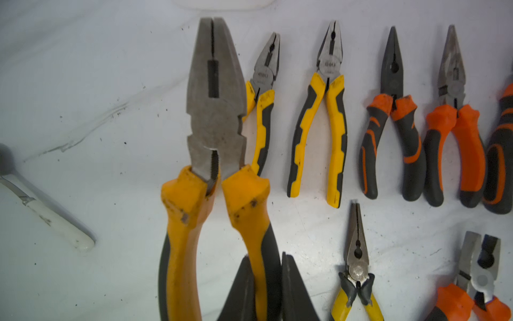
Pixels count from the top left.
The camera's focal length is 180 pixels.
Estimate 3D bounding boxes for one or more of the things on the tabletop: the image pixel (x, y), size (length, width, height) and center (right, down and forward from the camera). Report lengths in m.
1. orange black pliers: [452, 115], [0.162, 0.052, 0.017], [0.188, -0.041, 0.167] m
2. orange black pliers: [391, 102], [0.157, 0.058, 0.015], [0.126, -0.041, 0.174] m

